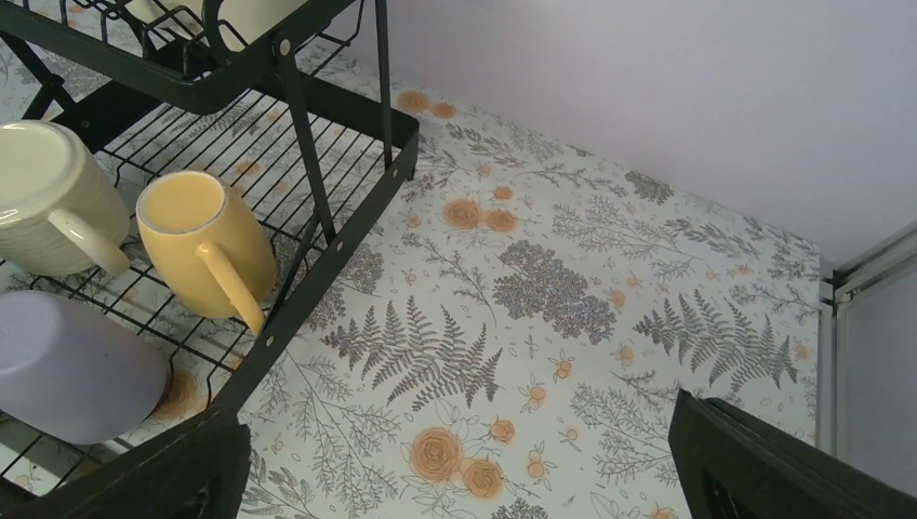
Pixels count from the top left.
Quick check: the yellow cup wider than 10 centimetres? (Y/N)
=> N
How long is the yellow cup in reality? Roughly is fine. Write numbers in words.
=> twelve centimetres
